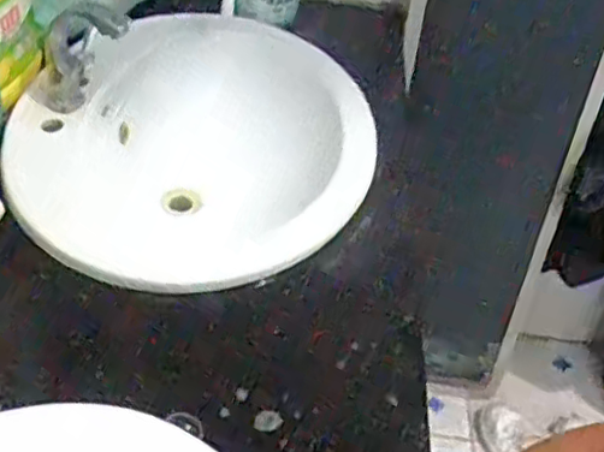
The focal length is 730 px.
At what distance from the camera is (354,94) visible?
1.105 m

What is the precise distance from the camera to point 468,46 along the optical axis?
1.258 metres

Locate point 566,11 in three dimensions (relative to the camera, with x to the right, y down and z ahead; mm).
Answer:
(429, -351, 1227)

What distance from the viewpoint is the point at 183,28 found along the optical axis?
1074 millimetres

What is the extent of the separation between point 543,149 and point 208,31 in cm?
67.0

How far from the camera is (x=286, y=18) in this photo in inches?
44.05

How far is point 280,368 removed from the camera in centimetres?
68.2

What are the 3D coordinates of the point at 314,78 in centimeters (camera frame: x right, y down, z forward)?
(1.8, -22.3, 111.1)

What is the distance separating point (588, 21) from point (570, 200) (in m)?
0.358

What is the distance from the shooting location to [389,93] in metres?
1.296

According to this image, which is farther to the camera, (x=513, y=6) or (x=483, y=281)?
(x=483, y=281)

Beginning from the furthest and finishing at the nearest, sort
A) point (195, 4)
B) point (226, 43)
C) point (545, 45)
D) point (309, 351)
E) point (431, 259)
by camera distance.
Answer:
1. point (431, 259)
2. point (545, 45)
3. point (195, 4)
4. point (226, 43)
5. point (309, 351)

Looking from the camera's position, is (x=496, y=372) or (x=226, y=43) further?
(x=496, y=372)

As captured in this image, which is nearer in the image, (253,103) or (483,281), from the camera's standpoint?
(253,103)

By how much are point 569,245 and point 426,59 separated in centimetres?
53.9

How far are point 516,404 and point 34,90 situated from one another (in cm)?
128.8

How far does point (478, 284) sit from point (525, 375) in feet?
0.886

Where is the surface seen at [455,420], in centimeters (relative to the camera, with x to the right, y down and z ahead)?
(32.2, 41.1, 159.1)

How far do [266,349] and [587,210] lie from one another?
967 millimetres

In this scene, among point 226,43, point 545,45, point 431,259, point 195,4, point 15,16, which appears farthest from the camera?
point 431,259

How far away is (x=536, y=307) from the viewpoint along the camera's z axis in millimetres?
1604

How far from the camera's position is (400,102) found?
131.5 cm

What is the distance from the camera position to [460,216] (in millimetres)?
1464
